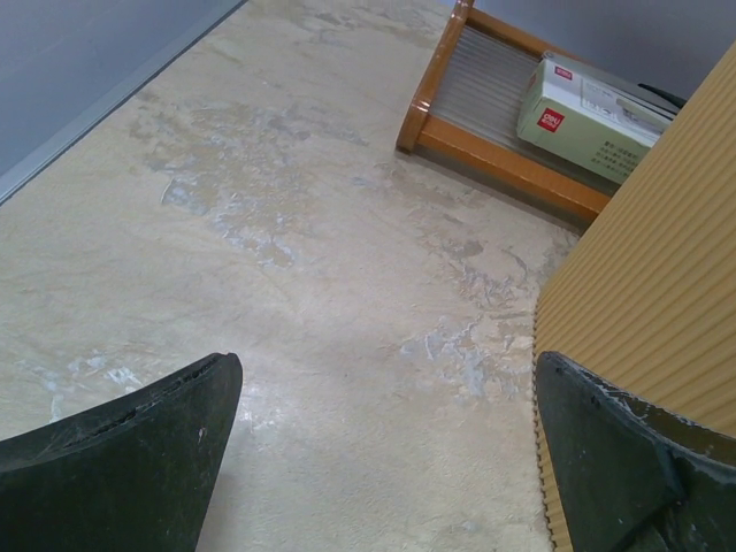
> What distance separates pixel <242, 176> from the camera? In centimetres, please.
Roughly 26.9 cm.
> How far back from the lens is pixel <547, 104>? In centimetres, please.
Roughly 29.3 cm.
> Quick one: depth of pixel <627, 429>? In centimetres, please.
Roughly 8.3 cm.
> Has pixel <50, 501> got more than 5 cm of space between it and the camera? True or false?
True.
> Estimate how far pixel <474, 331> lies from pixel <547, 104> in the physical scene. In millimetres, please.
Roughly 151 mm.
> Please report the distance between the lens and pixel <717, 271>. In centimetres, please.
Roughly 14.1 cm.
